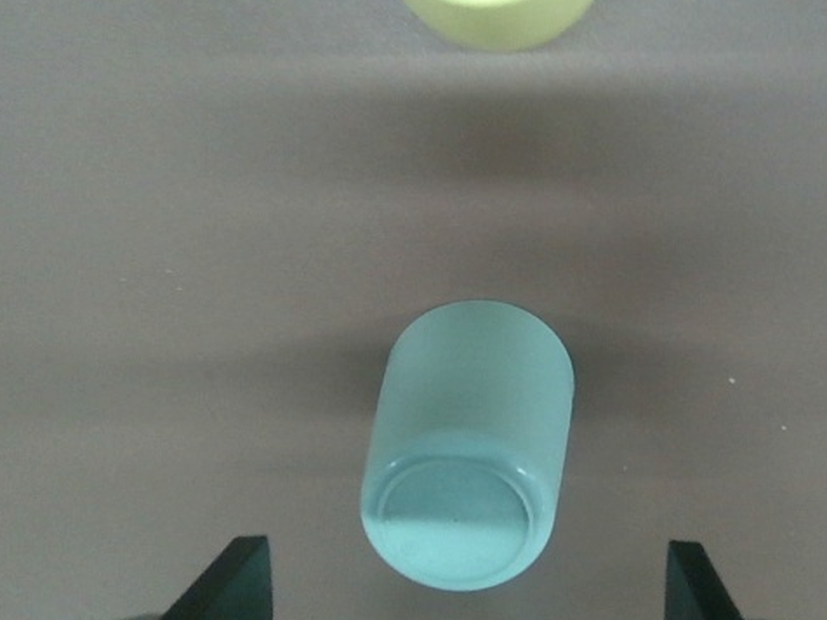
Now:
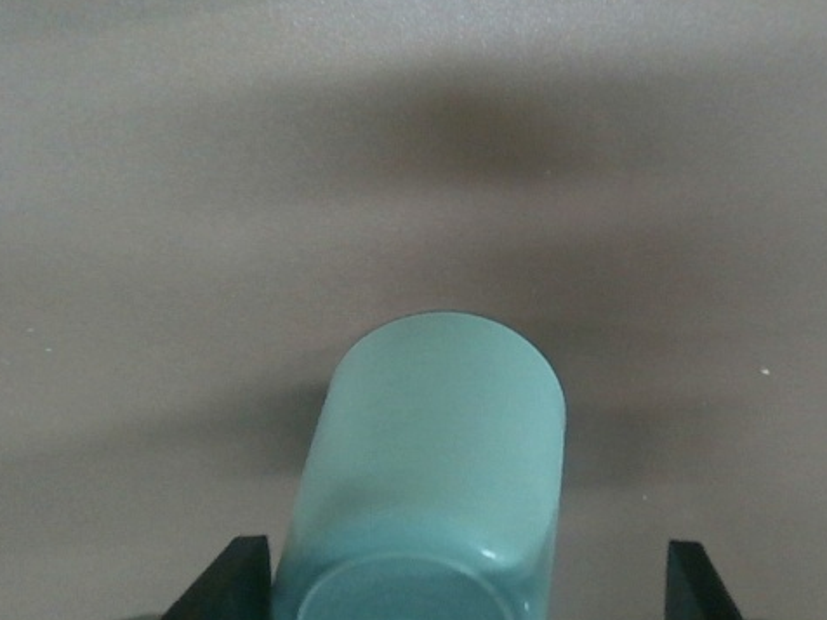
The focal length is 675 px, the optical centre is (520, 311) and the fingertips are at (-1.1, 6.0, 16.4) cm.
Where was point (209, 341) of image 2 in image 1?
[305, 298]
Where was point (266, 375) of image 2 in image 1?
[345, 333]
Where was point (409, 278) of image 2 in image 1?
[460, 268]
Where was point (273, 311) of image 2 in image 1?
[357, 282]
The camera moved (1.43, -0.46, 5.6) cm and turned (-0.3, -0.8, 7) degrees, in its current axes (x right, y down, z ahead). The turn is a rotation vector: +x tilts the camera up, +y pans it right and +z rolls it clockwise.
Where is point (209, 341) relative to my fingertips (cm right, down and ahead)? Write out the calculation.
Match in image 1: (305, 298)
Lens distortion: small
Corrected for the turn = (305, 298) rotated by (0.3, 0.8, -7) degrees = (315, 320)
Disparity in x = 315 − 209 = 106 px
Pixels from centre = 315 − 520 = -205 px
Depth = (focal length × move right − pixels from centre × move ahead) ÷ disparity = (675 × 1.43 − (-205) × 5.6) ÷ 106 = (965.25 − (-1148)) ÷ 106 = 2113.25 ÷ 106 = 19.9 cm
Right of the camera = (x − centre x) × depth ÷ focal length = (209 − 520) × 19.9 ÷ 675 = -9.2 cm
Down from the camera = (y − centre y) × depth ÷ focal length = (341 − 311) × 19.9 ÷ 675 = 0.9 cm
Offset = (right, down, depth) − fingertips = (-9.2, 0.9, 19.9) − (-1.1, 6.0, 16.4) = (-8.1, -5.1, 3.5) cm
Between the fingers? no
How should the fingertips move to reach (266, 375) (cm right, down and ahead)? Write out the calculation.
Match in image 1: (345, 333)
Lens distortion: small
Corrected for the turn = (345, 333) rotated by (0.3, 0.8, -7) degrees = (359, 350)
Disparity in x = 359 − 266 = 93 px
Pixels from centre = 359 − 520 = -161 px
Depth = (focal length × move right − pixels from centre × move ahead) ÷ disparity = (675 × 1.43 − (-161) × 5.6) ÷ 93 = (965.25 − (-901.6)) ÷ 93 = 1866.85 ÷ 93 = 20.1 cm
Right of the camera = (x − centre x) × depth ÷ focal length = (266 − 520) × 20.1 ÷ 675 = -7.6 cm
Down from the camera = (y − centre y) × depth ÷ focal length = (375 − 311) × 20.1 ÷ 675 = 1.9 cm
Offset = (right, down, depth) − fingertips = (-7.6, 1.9, 20.1) − (-1.1, 6.0, 16.4) = (-6.5, -4.1, 3.7) cm
Between the fingers? no
